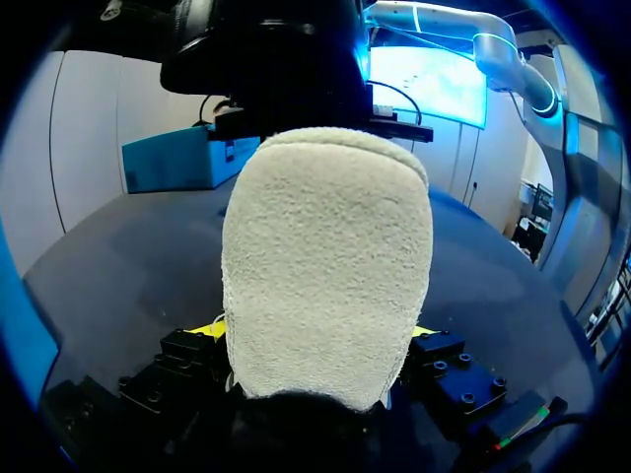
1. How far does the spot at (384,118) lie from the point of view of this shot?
9.6 cm.
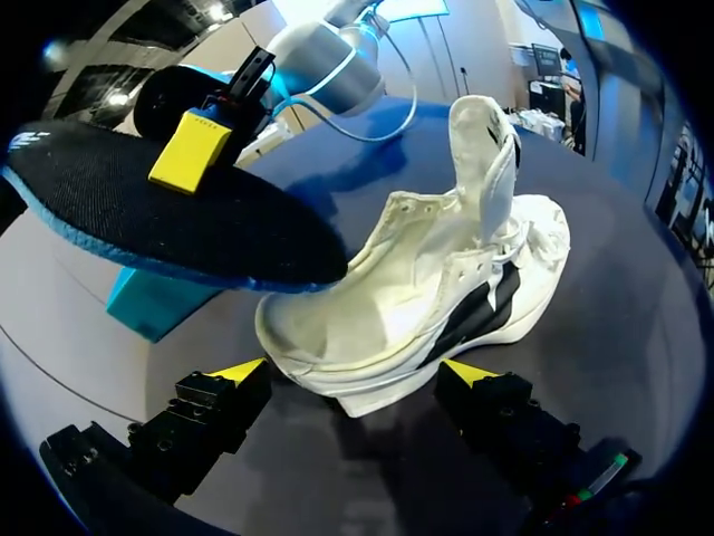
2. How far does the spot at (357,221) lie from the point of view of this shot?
32.9 cm.
